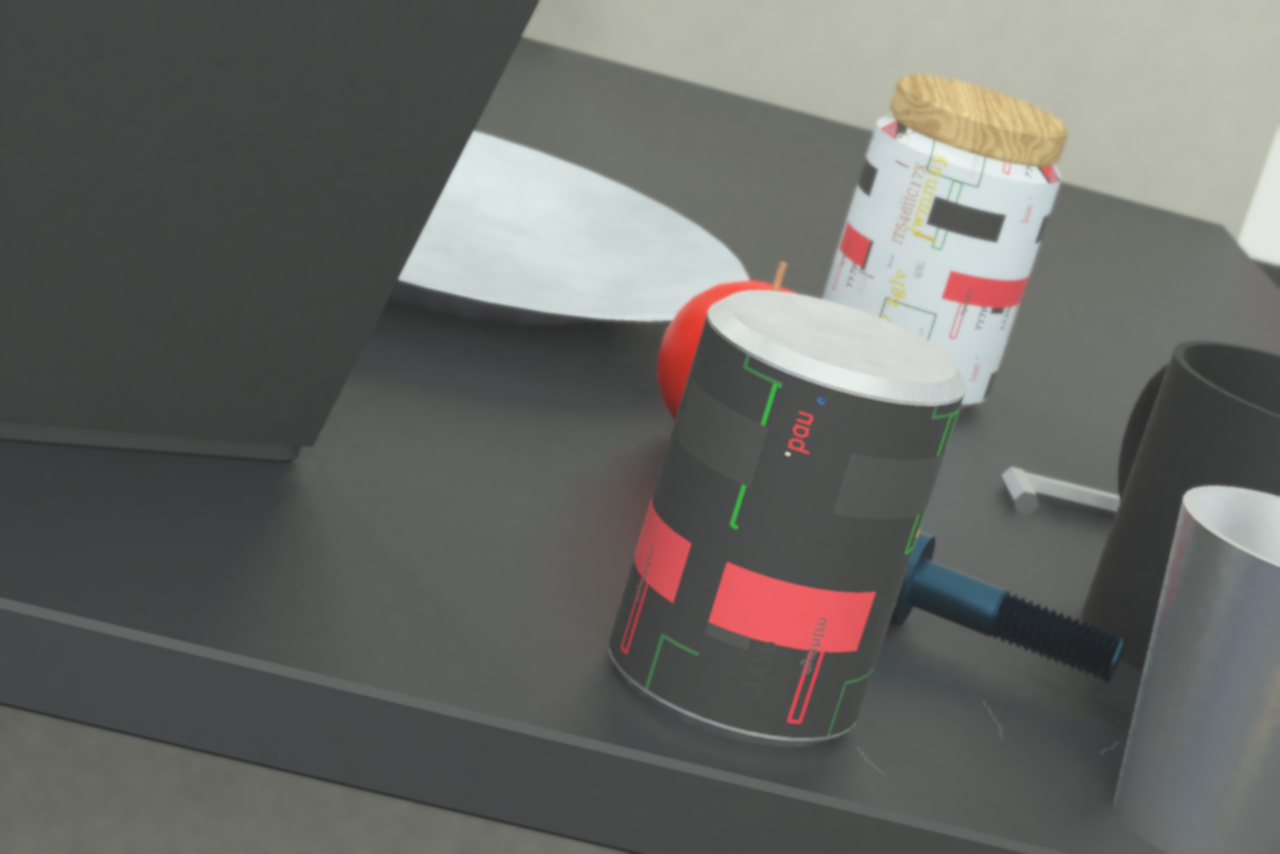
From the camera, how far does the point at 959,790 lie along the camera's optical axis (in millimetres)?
821

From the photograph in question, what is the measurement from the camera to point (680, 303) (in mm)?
1159

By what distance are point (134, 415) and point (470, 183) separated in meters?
0.413

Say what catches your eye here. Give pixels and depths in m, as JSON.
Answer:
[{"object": "can", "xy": [784, 517], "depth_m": 0.787}, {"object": "jar", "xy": [950, 219], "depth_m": 1.140}]

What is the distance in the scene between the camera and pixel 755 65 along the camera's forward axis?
5.468ft

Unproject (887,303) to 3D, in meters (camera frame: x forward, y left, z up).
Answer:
(1.155, -0.097, 0.048)

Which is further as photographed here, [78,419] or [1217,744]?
[78,419]

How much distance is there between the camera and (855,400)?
77.7 centimetres

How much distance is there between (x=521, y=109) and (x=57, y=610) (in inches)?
29.42

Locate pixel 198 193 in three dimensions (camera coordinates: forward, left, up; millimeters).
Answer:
(823, 123, 65)

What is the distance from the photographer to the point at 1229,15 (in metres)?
1.668

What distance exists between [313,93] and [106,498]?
5.29 inches

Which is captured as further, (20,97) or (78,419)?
(78,419)

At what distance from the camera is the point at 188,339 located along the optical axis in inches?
33.95

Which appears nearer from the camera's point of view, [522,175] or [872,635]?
[872,635]

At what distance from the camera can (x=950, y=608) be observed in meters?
0.919

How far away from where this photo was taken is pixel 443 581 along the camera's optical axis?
860 millimetres

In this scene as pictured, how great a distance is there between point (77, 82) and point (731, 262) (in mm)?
471
